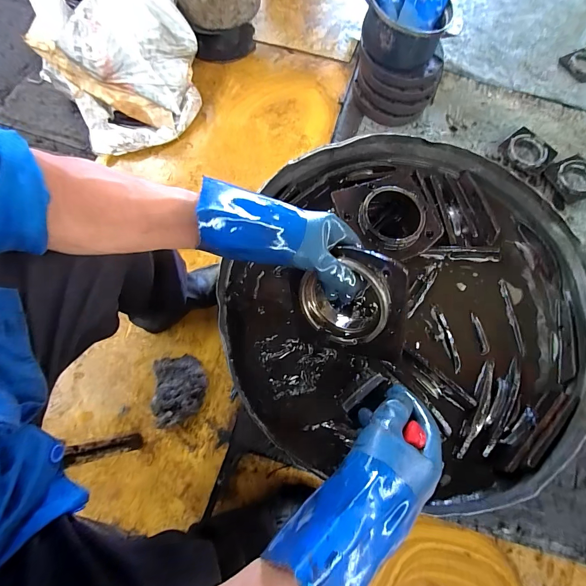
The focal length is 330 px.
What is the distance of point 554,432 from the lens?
42.1cm

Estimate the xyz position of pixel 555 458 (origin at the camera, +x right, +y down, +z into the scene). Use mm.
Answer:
(345, 216, 401)

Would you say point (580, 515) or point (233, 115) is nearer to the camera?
point (580, 515)

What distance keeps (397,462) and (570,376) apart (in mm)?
388

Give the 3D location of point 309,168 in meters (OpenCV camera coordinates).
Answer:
(0.034, -0.225, 0.608)

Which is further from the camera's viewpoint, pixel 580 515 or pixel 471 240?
pixel 580 515

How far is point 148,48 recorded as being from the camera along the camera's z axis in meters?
1.057

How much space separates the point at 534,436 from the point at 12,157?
2.180 ft

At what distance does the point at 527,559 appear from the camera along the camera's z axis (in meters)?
0.687

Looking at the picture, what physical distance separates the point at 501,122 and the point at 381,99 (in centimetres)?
43.9

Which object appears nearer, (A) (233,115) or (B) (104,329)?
(B) (104,329)

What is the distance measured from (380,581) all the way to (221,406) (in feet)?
1.797

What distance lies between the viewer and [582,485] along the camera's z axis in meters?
0.708

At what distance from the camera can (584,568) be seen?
2.243 feet

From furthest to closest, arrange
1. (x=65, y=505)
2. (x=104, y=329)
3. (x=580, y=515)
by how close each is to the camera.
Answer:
(x=580, y=515) → (x=104, y=329) → (x=65, y=505)

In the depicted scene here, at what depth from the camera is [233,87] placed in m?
1.193

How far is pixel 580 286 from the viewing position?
0.493 m

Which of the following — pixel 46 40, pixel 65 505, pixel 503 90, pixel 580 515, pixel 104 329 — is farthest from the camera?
pixel 503 90

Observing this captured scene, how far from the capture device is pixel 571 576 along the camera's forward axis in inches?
26.74

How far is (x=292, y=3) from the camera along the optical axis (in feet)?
4.546

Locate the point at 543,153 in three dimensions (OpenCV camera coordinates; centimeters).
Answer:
(81.6, -44.8, 101.9)

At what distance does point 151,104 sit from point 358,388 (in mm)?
1116

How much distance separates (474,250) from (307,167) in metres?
0.328
